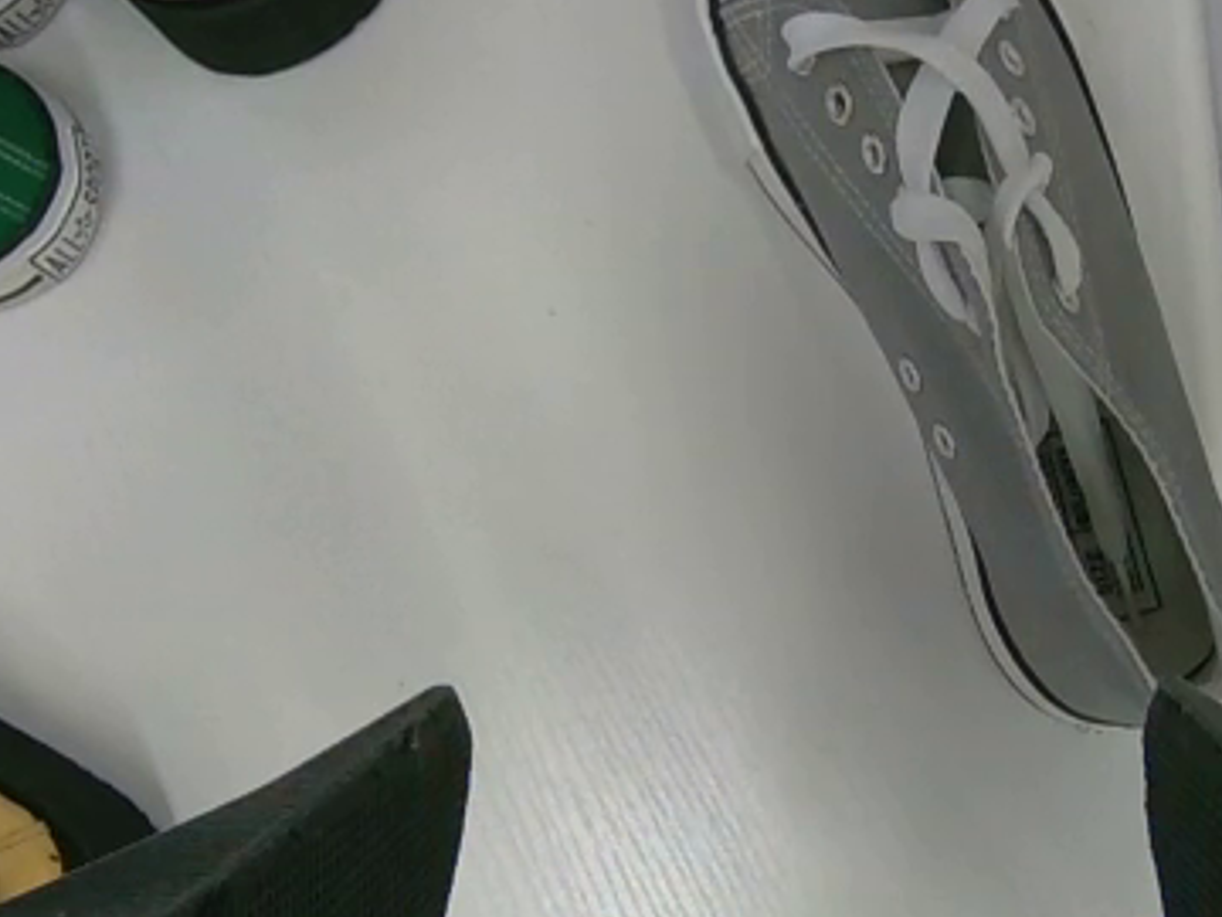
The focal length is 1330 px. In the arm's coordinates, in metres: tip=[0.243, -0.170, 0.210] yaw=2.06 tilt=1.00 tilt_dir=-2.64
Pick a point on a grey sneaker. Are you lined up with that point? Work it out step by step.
Grey sneaker: pixel (901, 62)
Where the gripper would land, going straight down: (822, 709)
Offset right in the picture ≈ 0.021 m
Offset up in the picture ≈ 0.141 m
Picture right, in the arm's axes = (cos(yaw), sin(yaw)) = (cos(2.06), sin(2.06)) = (-0.470, 0.883)
Picture up, in the arm's axes = (-sin(yaw), cos(yaw)) = (-0.883, -0.470)
Move = offset right · picture right + offset up · picture up = 0.021 · (-0.470, 0.883) + 0.141 · (-0.883, -0.470) = (-0.134, -0.048) m
New position = tip + move = (0.243, -0.170) + (-0.134, -0.048) = (0.109, -0.218) m
Length of the move = √((-0.134)² + (-0.048)²) = 0.142 m
Lined up (within 0.02 m)? 0.142 ≥ 0.02, so no
